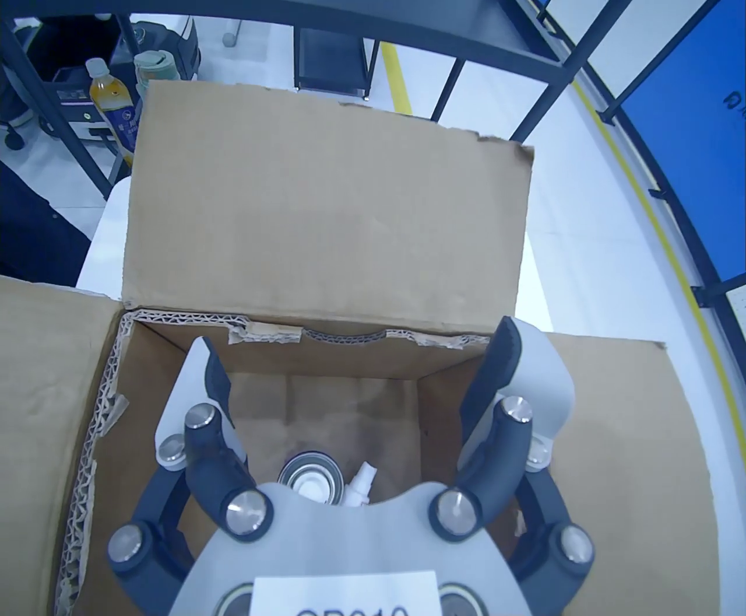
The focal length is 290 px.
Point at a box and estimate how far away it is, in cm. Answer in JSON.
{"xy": [342, 251], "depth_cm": 16.1}
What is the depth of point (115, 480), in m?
0.130
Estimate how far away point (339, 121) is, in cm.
15.6
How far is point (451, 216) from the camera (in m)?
0.173
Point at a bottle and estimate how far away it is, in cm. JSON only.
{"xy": [109, 95], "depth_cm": 40.4}
